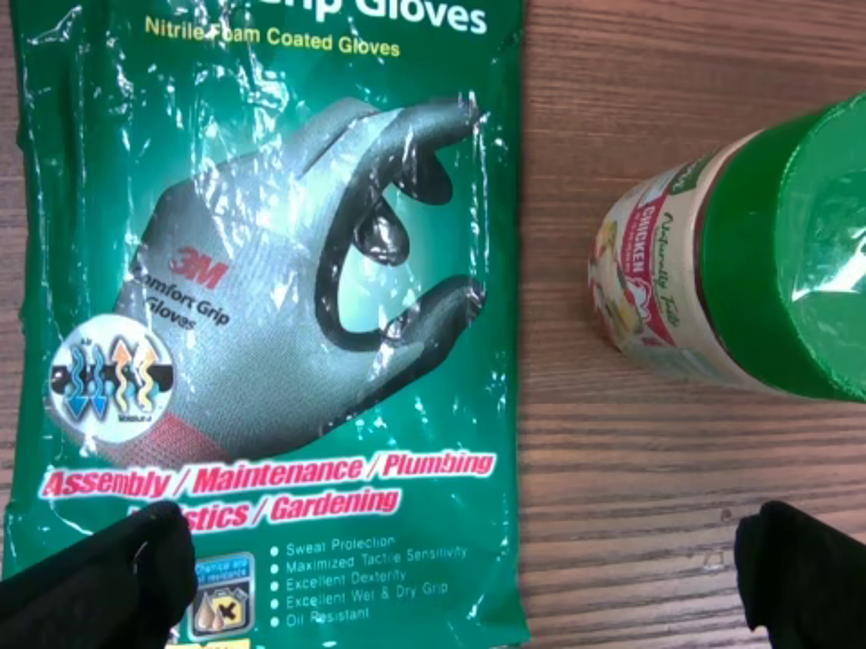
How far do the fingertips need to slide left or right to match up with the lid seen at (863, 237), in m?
right: 0.080m

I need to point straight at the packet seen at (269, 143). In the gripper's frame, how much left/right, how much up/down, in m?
left: 0.053m; up: 0.048m

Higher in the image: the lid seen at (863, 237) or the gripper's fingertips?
the lid seen at (863, 237)

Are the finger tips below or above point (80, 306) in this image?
below

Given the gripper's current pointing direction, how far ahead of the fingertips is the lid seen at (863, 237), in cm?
4.3cm

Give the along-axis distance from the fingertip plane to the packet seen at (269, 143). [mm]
87mm

